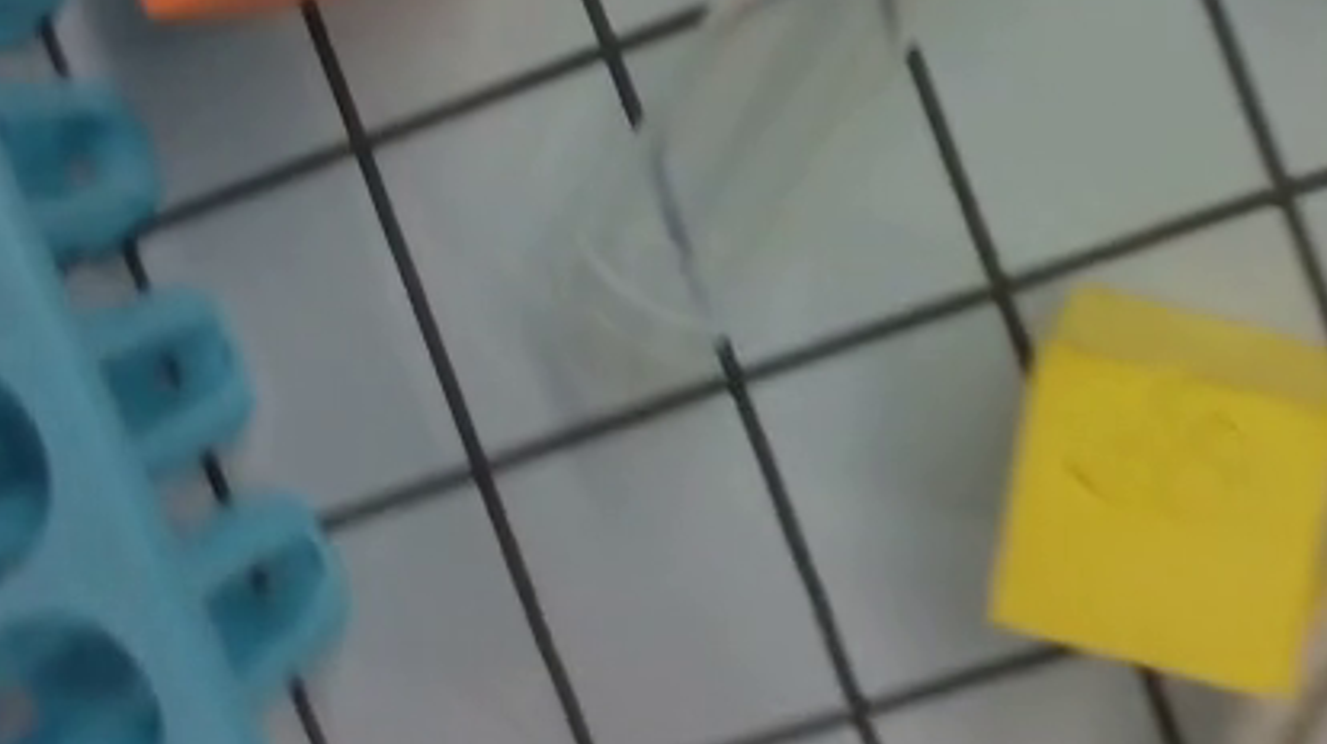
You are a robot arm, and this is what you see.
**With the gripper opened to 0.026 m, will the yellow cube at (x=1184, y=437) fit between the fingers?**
No.

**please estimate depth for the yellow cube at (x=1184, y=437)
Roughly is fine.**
It's 9 in away.

